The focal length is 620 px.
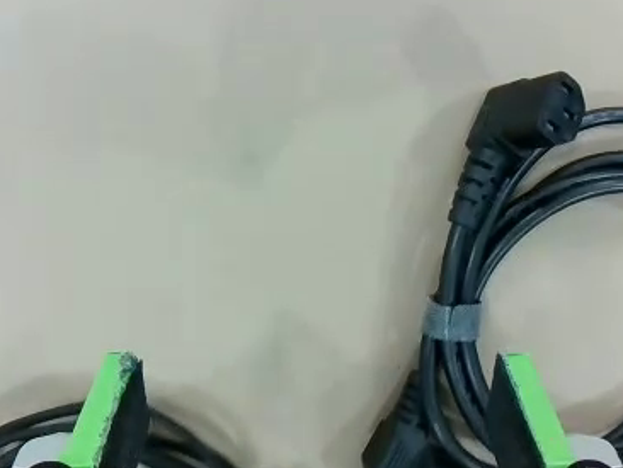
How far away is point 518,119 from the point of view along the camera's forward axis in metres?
0.181

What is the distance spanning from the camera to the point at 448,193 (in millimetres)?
215

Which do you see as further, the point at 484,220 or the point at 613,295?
the point at 613,295

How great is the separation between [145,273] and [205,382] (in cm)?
4.7

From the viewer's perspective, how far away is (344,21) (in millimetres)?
202

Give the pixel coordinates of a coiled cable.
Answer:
(528, 119)

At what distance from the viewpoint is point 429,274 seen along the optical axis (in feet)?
0.723

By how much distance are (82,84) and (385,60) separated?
10.6 centimetres

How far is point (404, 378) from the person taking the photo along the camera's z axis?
228mm

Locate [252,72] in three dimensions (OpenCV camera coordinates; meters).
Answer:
(-0.020, -0.055, 0.204)

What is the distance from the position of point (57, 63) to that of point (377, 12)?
0.114 m

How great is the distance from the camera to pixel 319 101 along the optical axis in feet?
0.678

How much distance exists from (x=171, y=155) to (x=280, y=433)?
0.369ft

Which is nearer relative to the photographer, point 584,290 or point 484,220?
point 484,220

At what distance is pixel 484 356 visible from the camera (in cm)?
22.8

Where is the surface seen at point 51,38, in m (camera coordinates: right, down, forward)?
(-0.092, -0.069, 0.197)

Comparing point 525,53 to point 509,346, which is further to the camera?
point 509,346

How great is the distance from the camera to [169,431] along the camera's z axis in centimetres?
21.8
